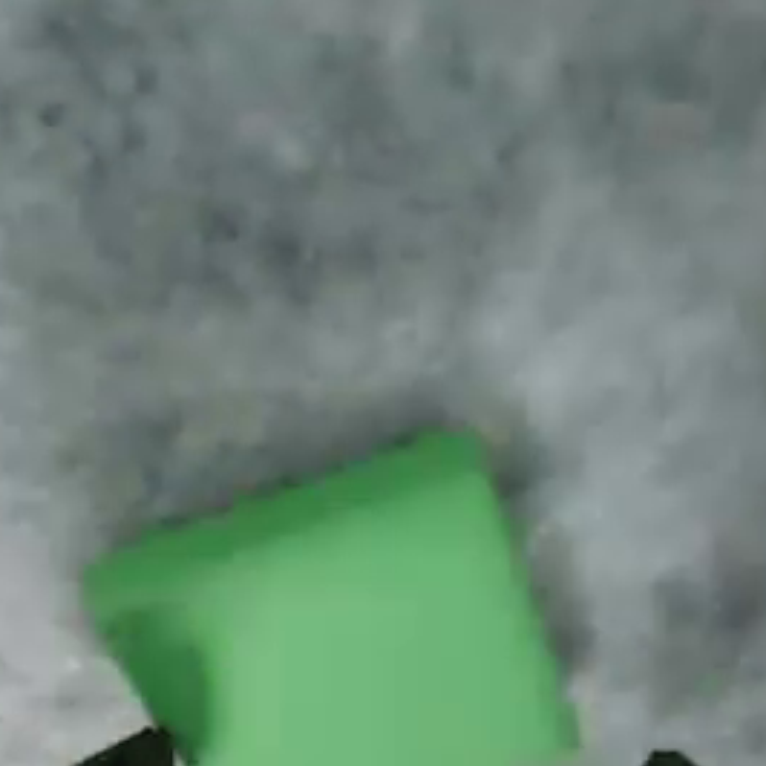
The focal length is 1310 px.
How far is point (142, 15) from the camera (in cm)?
9.3
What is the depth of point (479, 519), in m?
0.109
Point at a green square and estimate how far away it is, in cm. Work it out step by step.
Location: (332, 637)
Opposite edges: (154, 716), (528, 584)
Span in the image = √((528 - 154)² + (716 - 584)²) = 397 px
Actual span ≈ 3.6 cm
Depth = focal length × actual span / span in the image = 1310 × 3.6 / 397 = 11.9 cm
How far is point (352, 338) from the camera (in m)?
0.110
